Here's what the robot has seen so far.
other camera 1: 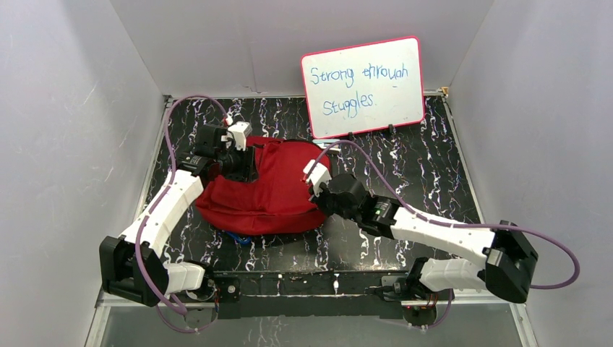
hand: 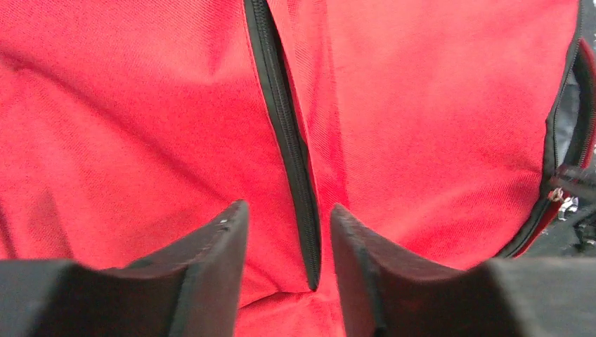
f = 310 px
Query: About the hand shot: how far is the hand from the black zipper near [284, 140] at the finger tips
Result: Roughly 0.061 metres
